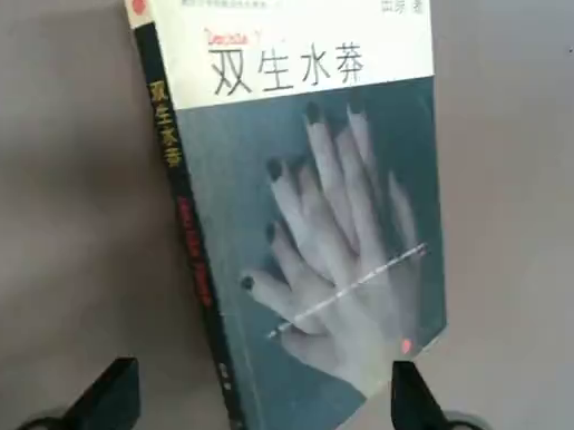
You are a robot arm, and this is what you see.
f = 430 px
Q1. Estimate depth: the book seen at (293, 232). In mm, please. Answer in a sentence.
A1. From the viewpoint of this photo, the book seen at (293, 232) is 187 millimetres away.

Q2. How far does the spot at (420, 360) lie from the point of view of this shot (mm)? Tell me briefly.
A2. The scene depth at the spot at (420, 360) is 293 millimetres.

Q3. distance from camera to the spot at (292, 340) (mm)? Answer in a sentence.
A3. From the lens, the spot at (292, 340) is about 188 millimetres away.

Q4. Does the gap between the lens and the spot at (149, 297) exceed 400 millimetres? Write 1 for yes and 0 for no.
A4. 0

